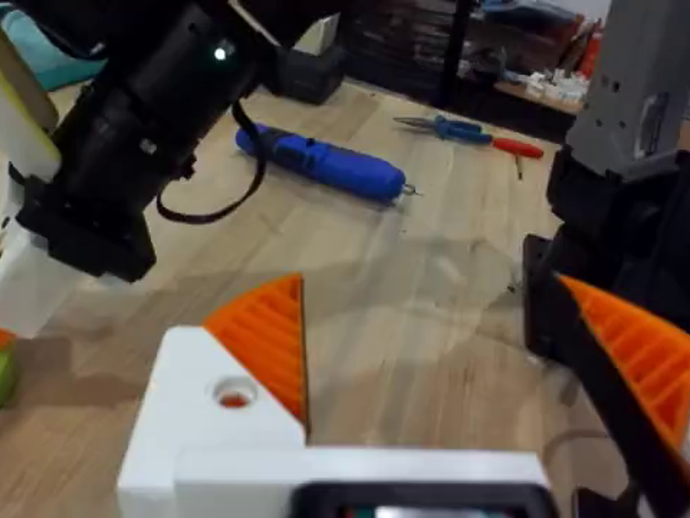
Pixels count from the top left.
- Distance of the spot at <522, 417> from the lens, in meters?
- 0.382 m
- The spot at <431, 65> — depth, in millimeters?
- 1816 mm
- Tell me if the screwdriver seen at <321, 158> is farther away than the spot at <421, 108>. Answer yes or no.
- no
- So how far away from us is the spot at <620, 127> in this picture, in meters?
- 0.373 m
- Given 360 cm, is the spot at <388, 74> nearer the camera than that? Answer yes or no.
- yes
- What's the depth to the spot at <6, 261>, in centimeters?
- 23.3 cm
